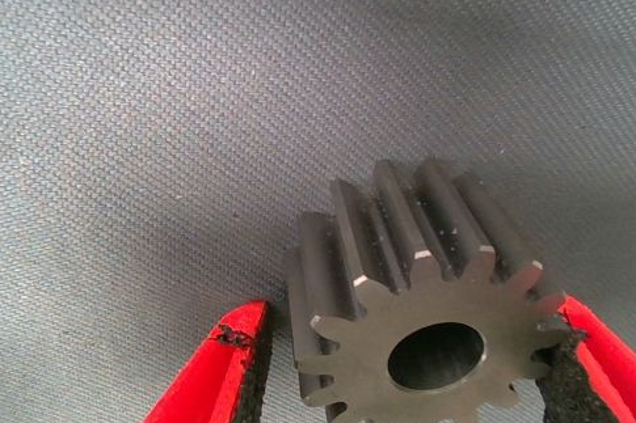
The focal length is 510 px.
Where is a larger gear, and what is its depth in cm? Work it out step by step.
Pixel: (441, 309)
Edges: (290, 312), (540, 287)
Span in the image = √((540 − 290)² + (312 − 287)²) = 251 px
Real span ≈ 3.8 cm
Distance = focal length × real span / span in the image = 510 × 3.8 / 251 = 7.7 cm
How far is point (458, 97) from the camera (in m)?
0.088
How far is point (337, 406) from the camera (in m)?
0.081
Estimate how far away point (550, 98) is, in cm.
9.1
